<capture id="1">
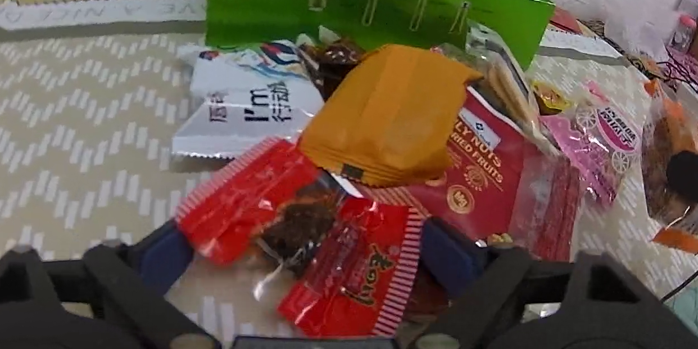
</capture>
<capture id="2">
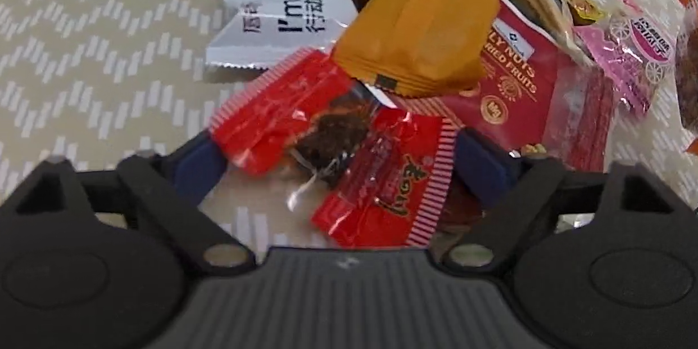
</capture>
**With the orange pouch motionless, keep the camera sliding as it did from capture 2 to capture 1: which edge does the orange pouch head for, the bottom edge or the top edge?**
The bottom edge.

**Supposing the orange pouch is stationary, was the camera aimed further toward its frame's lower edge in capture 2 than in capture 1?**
Yes.

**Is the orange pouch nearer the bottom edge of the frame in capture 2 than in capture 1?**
No.

